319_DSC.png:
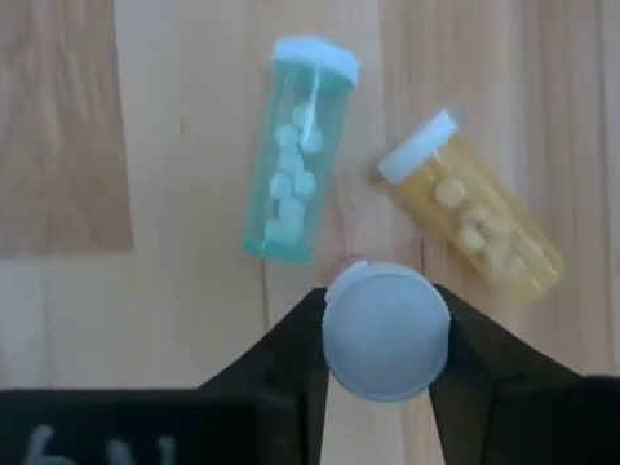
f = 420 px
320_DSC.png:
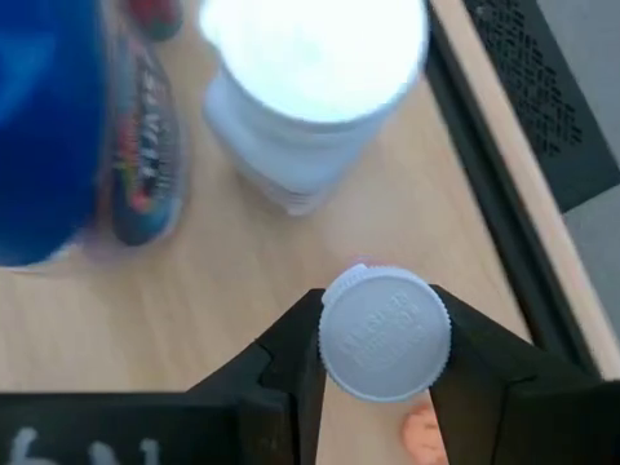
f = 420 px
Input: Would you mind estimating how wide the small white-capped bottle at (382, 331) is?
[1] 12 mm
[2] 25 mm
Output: [2] 25 mm
